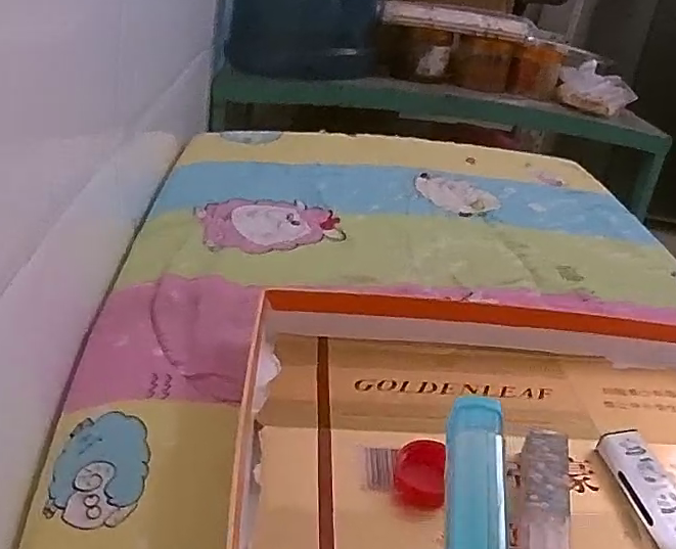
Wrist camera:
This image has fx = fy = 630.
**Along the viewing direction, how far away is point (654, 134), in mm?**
~1029 mm

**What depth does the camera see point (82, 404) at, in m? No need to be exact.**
~0.32 m

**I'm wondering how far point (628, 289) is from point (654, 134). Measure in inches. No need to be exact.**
~27 in

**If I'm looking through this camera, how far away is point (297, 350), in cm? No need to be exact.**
~36 cm

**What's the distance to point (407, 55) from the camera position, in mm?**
~1054 mm

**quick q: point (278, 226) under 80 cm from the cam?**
yes

